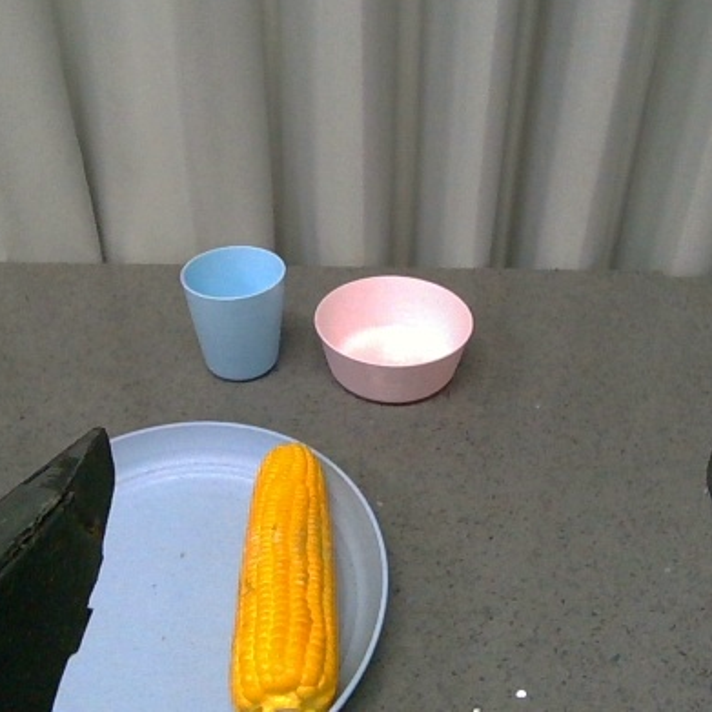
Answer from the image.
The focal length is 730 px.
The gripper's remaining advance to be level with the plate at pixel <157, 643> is 0.150 meters.
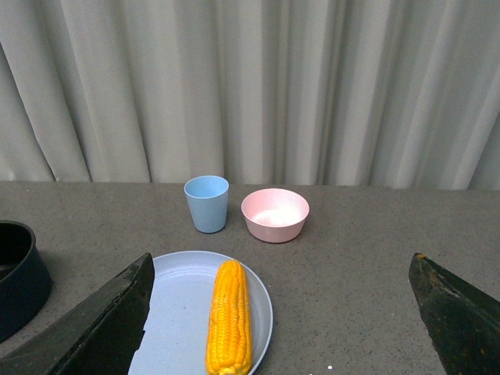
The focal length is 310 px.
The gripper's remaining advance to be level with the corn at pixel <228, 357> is 0.107 meters.
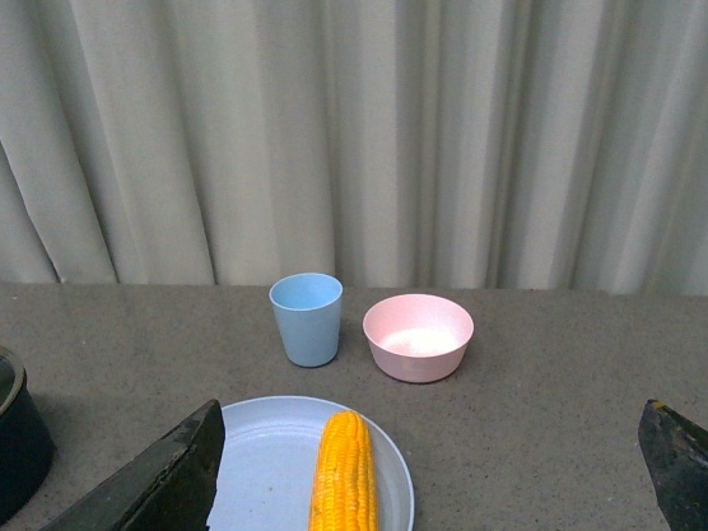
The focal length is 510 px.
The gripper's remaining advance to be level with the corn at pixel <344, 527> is 0.134 meters.
